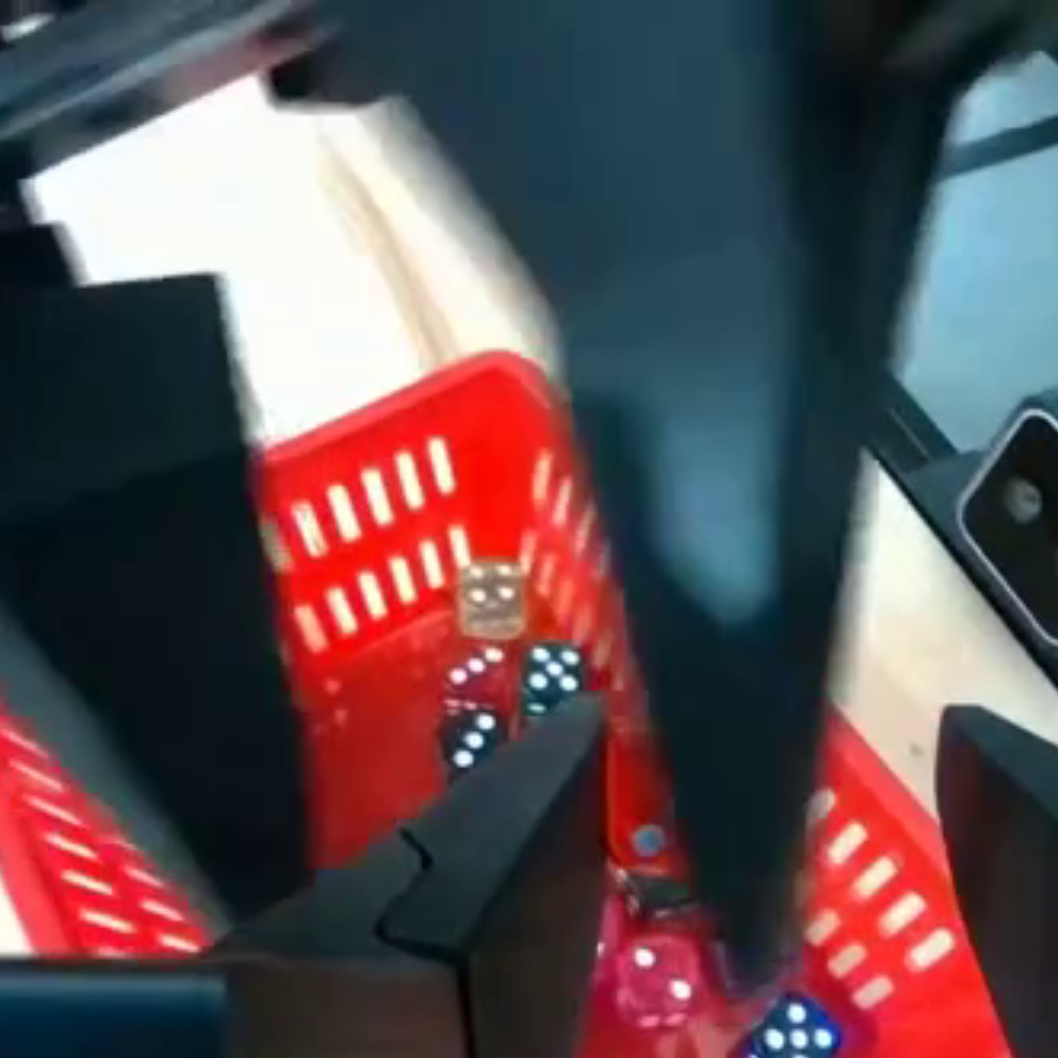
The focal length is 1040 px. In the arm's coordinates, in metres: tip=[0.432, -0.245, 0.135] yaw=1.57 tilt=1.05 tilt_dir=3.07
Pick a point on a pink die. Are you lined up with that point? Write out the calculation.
Pink die: pixel (656, 963)
Going straight down, the gripper lands at: (777, 763)
Offset right in the image ≈ -0.005 m
Offset up in the image ≈ 0.012 m, ignoring height (the point only appears below the landing spot because of the viewpoint)
Image right, in the arm's axes = (cos(yaw), sin(yaw)) = (cos(1.57), sin(1.57)) = (0.001, 1.000)
Image up, in the arm's axes = (-sin(yaw), cos(yaw)) = (-1.000, 0.001)
Move = offset right × image right + offset up × image up = -0.005 × (0.001, 1.000) + 0.012 × (-1.000, 0.001) = (-0.012, -0.005) m
Target = tip + move = (0.432, -0.245) + (-0.012, -0.005) = (0.420, -0.250) m
Length of the move = √((-0.012)² + (-0.005)²) = 0.013 m
Lined up (within 0.02 m)? 0.013 < 0.02, so yes
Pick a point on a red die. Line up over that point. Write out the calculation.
Red die: pixel (477, 676)
Going straight down, the gripper lands at: (777, 763)
Offset right in the image ≈ -0.043 m
Offset up in the image ≈ 0.065 m
Image right, in the arm's axes = (cos(yaw), sin(yaw)) = (cos(1.57), sin(1.57)) = (0.001, 1.000)
Image up, in the arm's axes = (-sin(yaw), cos(yaw)) = (-1.000, 0.001)
Move = offset right × image right + offset up × image up = -0.043 × (0.001, 1.000) + 0.065 × (-1.000, 0.001) = (-0.065, -0.043) m
Target = tip + move = (0.432, -0.245) + (-0.065, -0.043) = (0.367, -0.288) m
Length of the move = √((-0.065)² + (-0.043)²) = 0.078 m
Lined up before the move (within 0.02 m)? 0.078 ≥ 0.02, so no
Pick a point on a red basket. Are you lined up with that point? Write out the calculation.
Red basket: pixel (429, 484)
Going straight down, the gripper lands at: (777, 763)
Offset right in the image ≈ -0.055 m
Offset up in the image ≈ 0.092 m
Image right, in the arm's axes = (cos(yaw), sin(yaw)) = (cos(1.57), sin(1.57)) = (0.001, 1.000)
Image up, in the arm's axes = (-sin(yaw), cos(yaw)) = (-1.000, 0.001)
Move = offset right × image right + offset up × image up = -0.055 × (0.001, 1.000) + 0.092 × (-1.000, 0.001) = (-0.092, -0.055) m
Target = tip + move = (0.432, -0.245) + (-0.092, -0.055) = (0.340, -0.300) m
Length of the move = √((-0.092)² + (-0.055)²) = 0.107 m
Lined up (within 0.02 m)? 0.107 ≥ 0.02, so no
